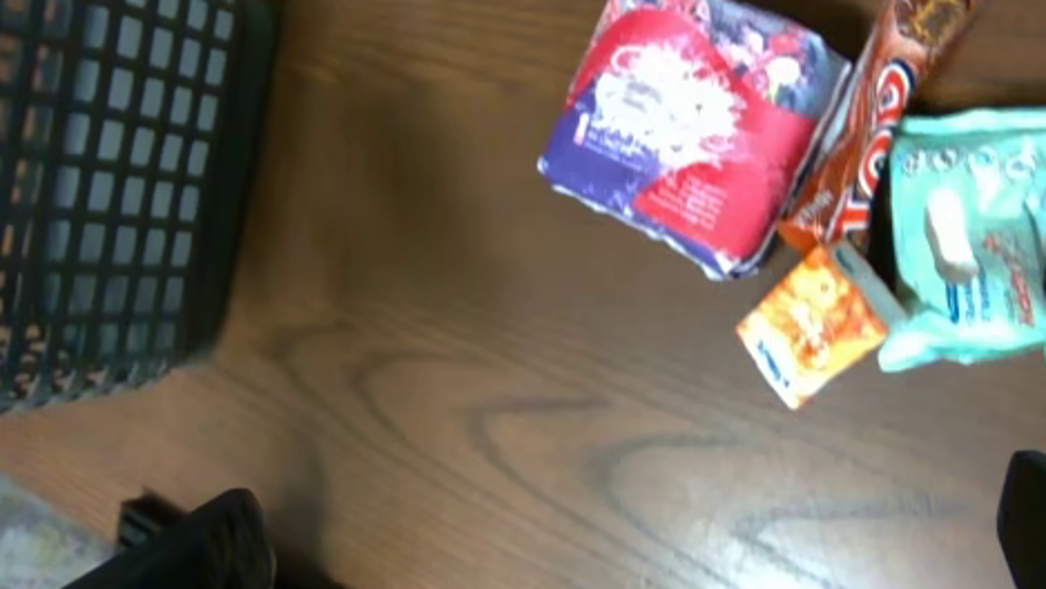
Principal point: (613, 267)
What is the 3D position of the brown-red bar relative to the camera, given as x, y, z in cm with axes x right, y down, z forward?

(13.3, -9.1, 33.4)

